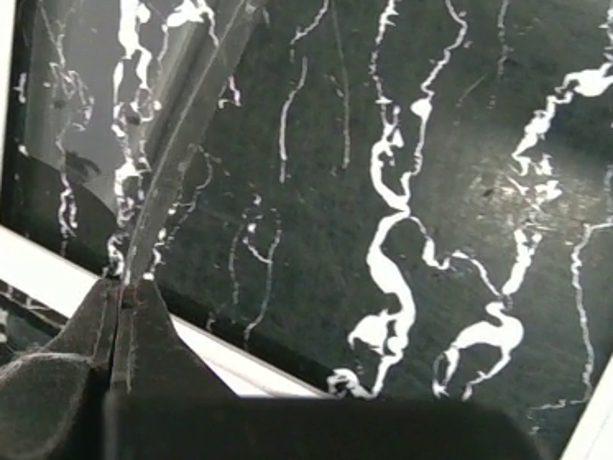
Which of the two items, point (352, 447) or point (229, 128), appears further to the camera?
point (229, 128)

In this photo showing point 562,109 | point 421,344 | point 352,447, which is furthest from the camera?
point 421,344

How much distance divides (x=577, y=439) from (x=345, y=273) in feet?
0.338

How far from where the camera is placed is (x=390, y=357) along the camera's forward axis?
31.8cm

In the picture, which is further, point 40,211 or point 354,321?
point 40,211

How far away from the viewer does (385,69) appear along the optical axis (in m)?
0.286

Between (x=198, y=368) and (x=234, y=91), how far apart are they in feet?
0.779

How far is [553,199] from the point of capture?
0.904 feet

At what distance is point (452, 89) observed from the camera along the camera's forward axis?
0.913 feet

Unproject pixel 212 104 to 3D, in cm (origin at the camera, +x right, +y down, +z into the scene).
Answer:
(-4.3, -5.7, 32.2)

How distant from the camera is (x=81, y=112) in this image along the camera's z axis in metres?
0.352

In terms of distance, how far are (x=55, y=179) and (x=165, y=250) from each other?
0.078m

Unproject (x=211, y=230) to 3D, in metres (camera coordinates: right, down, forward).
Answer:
(-0.046, 0.000, 0.339)

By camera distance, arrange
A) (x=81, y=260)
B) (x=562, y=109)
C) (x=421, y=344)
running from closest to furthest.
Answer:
(x=562, y=109)
(x=421, y=344)
(x=81, y=260)

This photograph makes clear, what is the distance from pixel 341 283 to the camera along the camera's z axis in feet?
1.044

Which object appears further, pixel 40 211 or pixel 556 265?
pixel 40 211

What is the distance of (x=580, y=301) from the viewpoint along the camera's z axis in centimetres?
28.2

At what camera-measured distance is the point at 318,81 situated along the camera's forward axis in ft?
0.977

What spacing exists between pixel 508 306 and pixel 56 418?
0.795 feet

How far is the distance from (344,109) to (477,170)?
2.21 inches

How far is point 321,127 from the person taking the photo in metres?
0.303

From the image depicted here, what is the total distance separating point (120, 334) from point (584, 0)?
21.1 cm

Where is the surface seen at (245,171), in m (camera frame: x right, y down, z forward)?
(-0.028, -0.026, 0.323)
